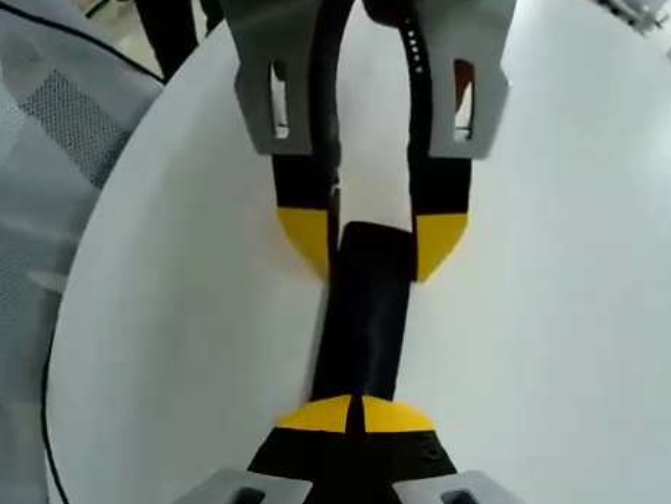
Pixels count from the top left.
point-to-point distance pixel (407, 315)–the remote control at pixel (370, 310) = 2.6cm
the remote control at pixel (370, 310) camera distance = 13.6cm
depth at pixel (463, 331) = 14.6cm
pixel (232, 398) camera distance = 14.2cm
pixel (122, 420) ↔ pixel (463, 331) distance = 20.9cm
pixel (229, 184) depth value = 18.1cm
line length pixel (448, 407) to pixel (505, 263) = 8.5cm
